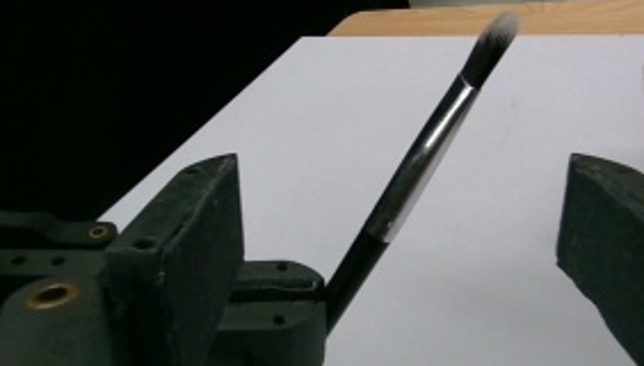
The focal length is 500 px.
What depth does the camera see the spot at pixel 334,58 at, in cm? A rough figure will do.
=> 58 cm
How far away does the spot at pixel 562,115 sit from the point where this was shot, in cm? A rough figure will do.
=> 34 cm
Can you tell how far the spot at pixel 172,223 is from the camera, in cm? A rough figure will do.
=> 8 cm
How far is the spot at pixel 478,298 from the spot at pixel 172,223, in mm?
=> 231 mm
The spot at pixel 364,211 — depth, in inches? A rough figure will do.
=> 14 in
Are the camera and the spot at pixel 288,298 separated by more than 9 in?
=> Nope
